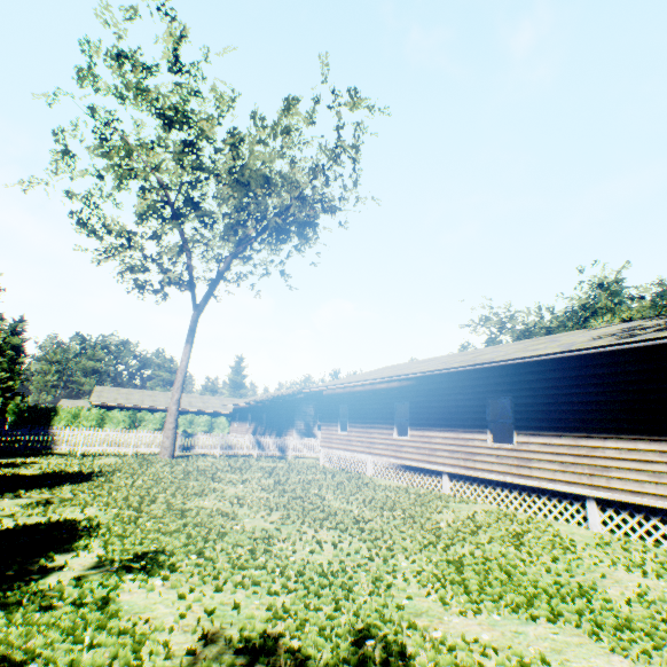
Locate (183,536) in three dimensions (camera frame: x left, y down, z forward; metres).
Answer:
(2.76, 3.77, 6.86)

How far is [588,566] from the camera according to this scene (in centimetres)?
657

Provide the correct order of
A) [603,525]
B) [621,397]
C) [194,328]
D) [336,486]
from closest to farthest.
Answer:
[621,397]
[603,525]
[336,486]
[194,328]

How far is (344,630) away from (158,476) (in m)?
12.4

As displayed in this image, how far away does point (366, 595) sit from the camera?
5.05m

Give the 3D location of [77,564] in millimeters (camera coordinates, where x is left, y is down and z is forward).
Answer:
(3796, 3431, 5522)

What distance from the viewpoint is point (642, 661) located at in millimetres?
3805

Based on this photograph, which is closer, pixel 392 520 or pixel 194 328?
pixel 392 520

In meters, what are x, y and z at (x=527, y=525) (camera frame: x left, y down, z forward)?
(-5.04, 4.98, 9.47)

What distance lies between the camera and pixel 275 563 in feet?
19.3

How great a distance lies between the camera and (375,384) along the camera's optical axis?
18402 millimetres

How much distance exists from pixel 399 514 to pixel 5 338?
4243 cm

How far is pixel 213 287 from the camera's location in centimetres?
2325

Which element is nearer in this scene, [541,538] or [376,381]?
[541,538]

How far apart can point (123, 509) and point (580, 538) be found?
1064 centimetres

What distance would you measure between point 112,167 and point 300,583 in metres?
22.4

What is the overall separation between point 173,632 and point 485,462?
35.2 feet

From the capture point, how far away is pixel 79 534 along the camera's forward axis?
678 centimetres

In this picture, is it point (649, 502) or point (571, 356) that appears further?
point (571, 356)

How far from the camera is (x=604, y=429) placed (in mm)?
9336

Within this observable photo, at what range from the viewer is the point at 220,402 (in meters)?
54.2

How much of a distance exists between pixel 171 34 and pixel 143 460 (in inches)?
741

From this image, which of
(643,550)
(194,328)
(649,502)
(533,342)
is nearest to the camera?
(643,550)
